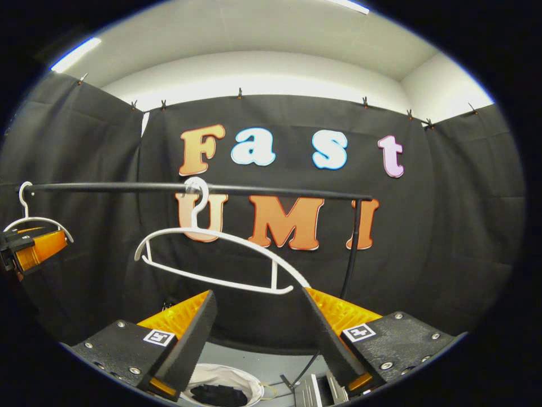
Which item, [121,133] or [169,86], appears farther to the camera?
[169,86]

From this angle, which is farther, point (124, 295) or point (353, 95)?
point (353, 95)

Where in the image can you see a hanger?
(221, 257)

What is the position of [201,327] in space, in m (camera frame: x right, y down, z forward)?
(-0.047, 0.100, 0.093)

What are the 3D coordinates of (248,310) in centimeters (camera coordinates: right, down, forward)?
(-12.3, 76.3, 94.5)

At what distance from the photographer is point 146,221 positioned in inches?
38.31

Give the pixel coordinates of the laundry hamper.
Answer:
[223,376]

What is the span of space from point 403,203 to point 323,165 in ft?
1.939

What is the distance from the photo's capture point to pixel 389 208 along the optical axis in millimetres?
908

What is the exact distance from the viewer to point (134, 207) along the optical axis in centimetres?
95.1

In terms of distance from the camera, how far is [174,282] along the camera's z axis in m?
1.032

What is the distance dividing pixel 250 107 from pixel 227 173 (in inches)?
20.93

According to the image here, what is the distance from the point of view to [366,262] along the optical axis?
89.1 cm

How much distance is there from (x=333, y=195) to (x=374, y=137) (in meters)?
0.867

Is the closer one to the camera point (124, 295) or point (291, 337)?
point (124, 295)

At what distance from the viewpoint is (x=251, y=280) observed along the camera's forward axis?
3.029ft

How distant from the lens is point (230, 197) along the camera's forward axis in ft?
3.013

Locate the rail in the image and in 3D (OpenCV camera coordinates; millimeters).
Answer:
(252,191), at (-36, -27, 348)

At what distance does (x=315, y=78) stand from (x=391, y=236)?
1.402 m

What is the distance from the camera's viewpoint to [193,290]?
99.4 cm
